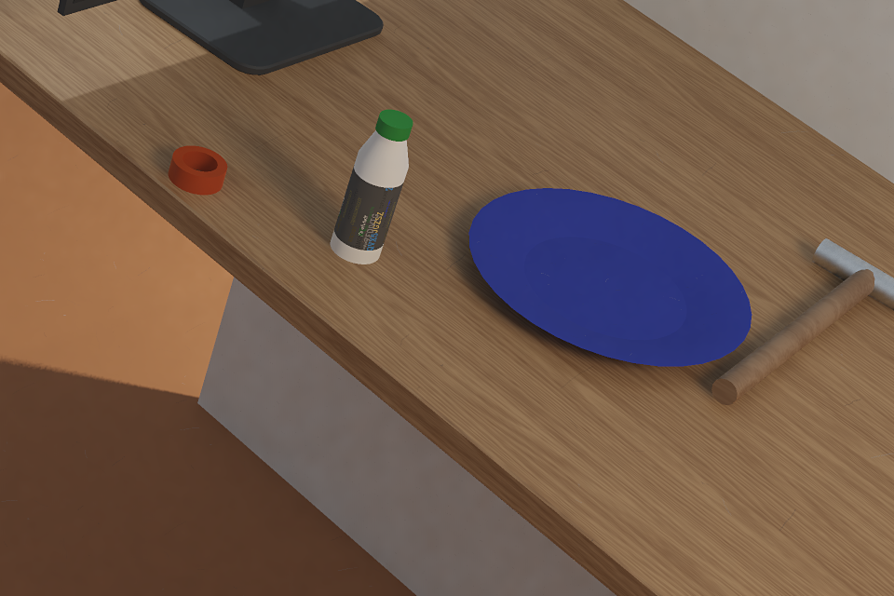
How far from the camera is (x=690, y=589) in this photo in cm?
187.6

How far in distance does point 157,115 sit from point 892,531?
76.3 cm

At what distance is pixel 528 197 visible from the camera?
225.6cm

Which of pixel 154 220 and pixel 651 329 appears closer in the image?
pixel 651 329

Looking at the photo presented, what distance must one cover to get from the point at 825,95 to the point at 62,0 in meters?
0.84

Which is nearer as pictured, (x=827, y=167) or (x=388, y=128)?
(x=388, y=128)

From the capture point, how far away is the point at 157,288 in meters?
3.58

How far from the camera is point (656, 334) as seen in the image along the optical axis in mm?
2152

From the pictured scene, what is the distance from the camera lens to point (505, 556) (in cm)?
305.4

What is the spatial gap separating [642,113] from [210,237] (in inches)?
22.96

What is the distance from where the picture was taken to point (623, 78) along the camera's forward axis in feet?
8.36

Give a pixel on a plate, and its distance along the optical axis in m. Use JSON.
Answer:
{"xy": [610, 277], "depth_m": 2.209}

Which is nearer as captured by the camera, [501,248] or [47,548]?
[501,248]

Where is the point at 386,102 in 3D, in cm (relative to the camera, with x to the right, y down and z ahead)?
(-6.0, -19.1, 236.2)

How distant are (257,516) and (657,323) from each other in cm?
117.6

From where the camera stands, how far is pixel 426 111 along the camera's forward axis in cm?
237.2

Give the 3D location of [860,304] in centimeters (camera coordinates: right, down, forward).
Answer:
(39.5, 0.6, 230.5)

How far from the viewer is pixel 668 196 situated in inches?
93.26
